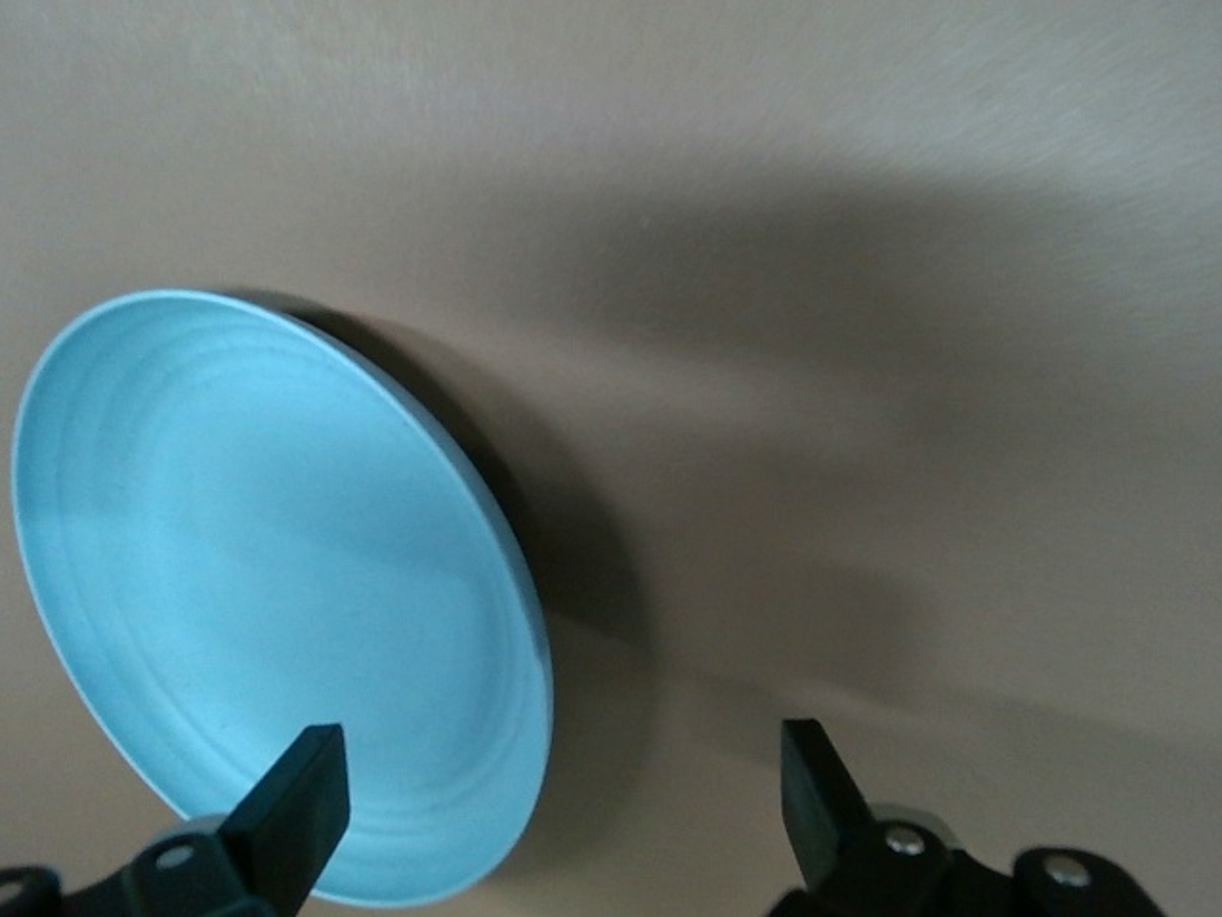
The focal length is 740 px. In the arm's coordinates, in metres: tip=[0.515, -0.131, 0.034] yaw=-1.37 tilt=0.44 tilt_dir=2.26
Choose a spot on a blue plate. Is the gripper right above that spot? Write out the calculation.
Blue plate: at (264, 549)
Spot straight below the gripper: (631, 639)
Error right in the picture ≈ -0.123 m
Error up in the picture ≈ 0.009 m
Picture right, in the arm's axes = (cos(yaw), sin(yaw)) = (cos(-1.37), sin(-1.37)) = (0.199, -0.980)
Picture up, in the arm's axes = (-sin(yaw), cos(yaw)) = (0.980, 0.199)
Move = error right * picture right + error up * picture up = -0.123 * (0.199, -0.980) + 0.009 * (0.980, 0.199) = (-0.016, 0.122) m
Target = tip + move = (0.515, -0.131) + (-0.016, 0.122) = (0.499, -0.009) m
Distance to move = sqrt((-0.016)^2 + 0.122^2) = 0.123 m
Lined up (within 0.02 m)? 0.123 >= 0.02, so no
